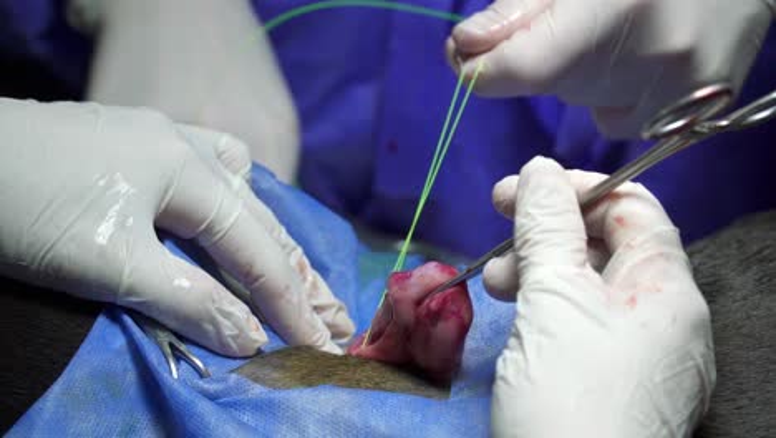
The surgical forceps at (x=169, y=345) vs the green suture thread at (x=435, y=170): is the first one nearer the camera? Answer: yes
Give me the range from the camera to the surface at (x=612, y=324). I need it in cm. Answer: 31.3
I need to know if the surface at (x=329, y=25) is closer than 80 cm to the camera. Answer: yes
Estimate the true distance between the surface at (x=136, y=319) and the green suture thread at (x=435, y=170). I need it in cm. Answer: 19.3
